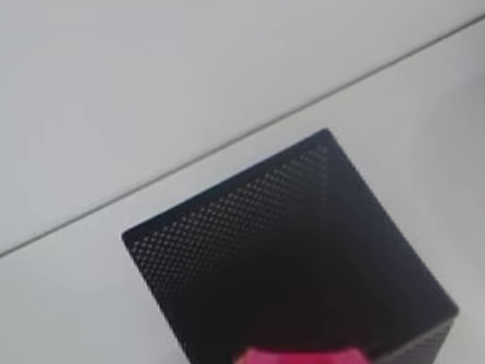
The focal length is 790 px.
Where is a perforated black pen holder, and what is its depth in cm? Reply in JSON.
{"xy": [296, 261], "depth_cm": 23.1}
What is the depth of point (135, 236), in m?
0.230
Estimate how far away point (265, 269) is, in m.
0.231
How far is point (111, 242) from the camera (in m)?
0.348
